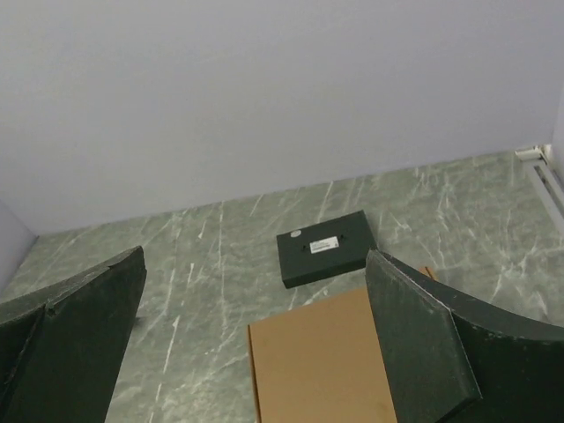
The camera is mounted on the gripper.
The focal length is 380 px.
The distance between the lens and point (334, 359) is 462 mm.
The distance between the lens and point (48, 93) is 684 mm.
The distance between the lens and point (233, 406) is 523 mm.
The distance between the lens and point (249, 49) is 598 mm.
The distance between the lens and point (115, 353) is 121 mm.
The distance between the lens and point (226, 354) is 581 mm.
